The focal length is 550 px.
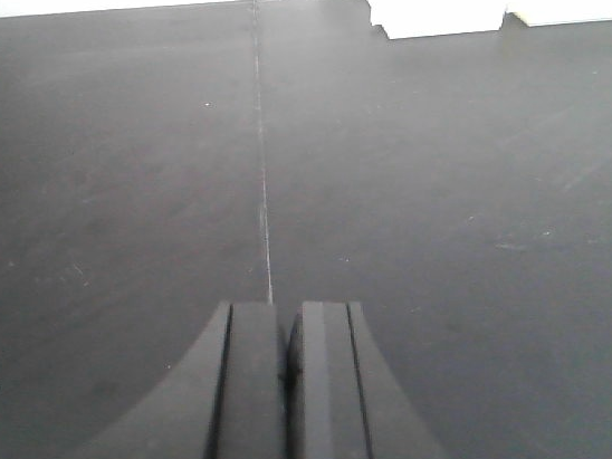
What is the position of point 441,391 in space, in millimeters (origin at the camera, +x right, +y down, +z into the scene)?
(62, 74, 260)

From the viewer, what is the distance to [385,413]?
83mm

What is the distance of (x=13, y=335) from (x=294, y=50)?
1.391ft

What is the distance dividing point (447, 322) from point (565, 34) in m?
0.442

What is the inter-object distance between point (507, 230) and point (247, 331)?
0.278m

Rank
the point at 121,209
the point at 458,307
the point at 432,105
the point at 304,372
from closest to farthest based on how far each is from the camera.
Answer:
the point at 304,372 → the point at 458,307 → the point at 121,209 → the point at 432,105

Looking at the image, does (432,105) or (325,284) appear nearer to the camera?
(325,284)

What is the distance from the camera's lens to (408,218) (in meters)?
0.358

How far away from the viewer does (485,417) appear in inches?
9.81

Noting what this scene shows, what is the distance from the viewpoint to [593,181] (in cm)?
38.3

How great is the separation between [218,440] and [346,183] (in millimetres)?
323

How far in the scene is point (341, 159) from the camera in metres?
0.419

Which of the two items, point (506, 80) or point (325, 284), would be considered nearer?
point (325, 284)

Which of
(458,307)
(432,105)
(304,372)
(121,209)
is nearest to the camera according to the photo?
(304,372)

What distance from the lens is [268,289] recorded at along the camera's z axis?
0.318 m

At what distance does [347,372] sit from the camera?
0.300ft

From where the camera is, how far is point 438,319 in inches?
11.49

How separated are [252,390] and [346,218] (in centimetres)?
27.7

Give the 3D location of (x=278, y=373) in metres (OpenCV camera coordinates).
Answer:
(-0.005, 0.024, 0.092)

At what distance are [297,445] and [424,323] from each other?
223 mm

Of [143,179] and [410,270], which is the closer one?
[410,270]

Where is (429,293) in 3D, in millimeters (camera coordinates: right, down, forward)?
(68, 35, 307)

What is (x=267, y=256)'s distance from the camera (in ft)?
1.110
